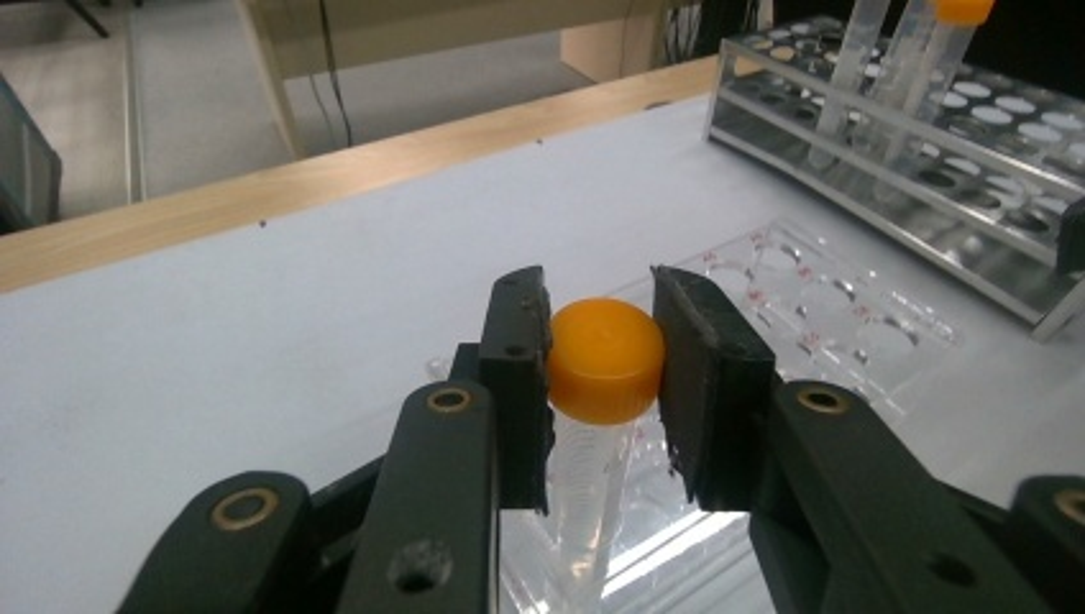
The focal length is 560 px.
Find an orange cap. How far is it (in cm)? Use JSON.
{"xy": [605, 364], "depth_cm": 8.4}
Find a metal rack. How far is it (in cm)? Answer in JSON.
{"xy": [973, 198], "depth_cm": 28.2}
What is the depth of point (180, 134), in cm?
188.4
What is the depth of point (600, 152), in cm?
40.5
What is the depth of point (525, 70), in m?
2.229
